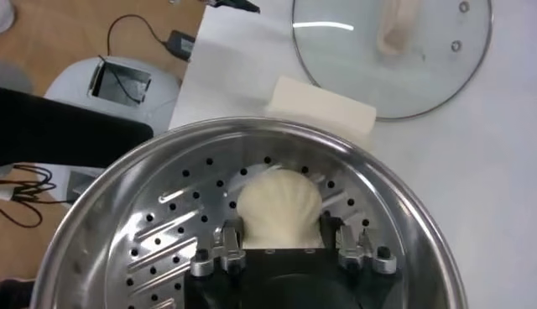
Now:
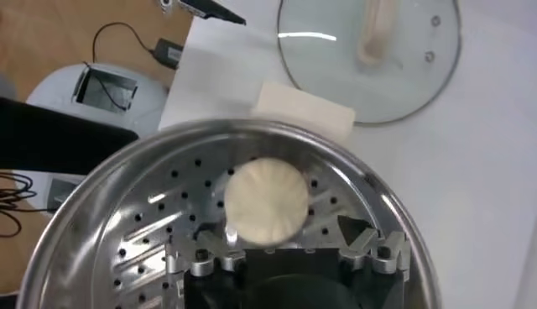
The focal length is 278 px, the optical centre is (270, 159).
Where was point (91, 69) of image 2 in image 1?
[105, 62]
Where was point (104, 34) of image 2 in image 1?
[118, 27]
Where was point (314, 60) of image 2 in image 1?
[331, 52]
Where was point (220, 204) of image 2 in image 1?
[232, 205]
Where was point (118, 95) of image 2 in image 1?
[133, 88]
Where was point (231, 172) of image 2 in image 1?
[243, 172]
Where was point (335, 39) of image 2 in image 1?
[352, 28]
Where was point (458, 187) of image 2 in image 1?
[484, 186]
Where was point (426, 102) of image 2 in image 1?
[451, 96]
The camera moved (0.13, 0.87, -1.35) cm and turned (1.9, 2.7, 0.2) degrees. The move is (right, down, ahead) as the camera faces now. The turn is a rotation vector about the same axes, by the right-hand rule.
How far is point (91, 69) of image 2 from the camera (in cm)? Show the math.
In image 1: (105, 62)
Lens distortion: small
Without the rotation = (105, 62) rotated by (-1.9, -2.7, -0.2) degrees = (88, 70)
Shift in x = 88 - 91 = -3 px, too small to triangulate
Estimated depth ≈ 93.6 cm
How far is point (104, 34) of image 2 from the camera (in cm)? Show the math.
In image 1: (118, 27)
Lens distortion: small
Without the rotation = (118, 27) rotated by (-1.9, -2.7, -0.2) degrees = (103, 35)
Shift in x = 103 - 104 = -1 px, too small to triangulate
Estimated depth ≈ 117.8 cm
